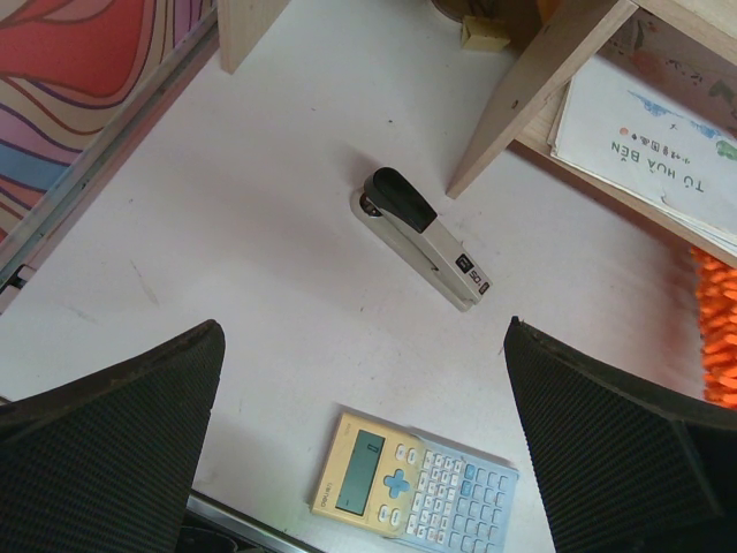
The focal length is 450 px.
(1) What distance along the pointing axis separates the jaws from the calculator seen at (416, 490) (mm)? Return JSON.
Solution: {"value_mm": 15}
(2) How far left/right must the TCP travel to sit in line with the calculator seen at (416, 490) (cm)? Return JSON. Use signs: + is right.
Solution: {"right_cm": 3.9}
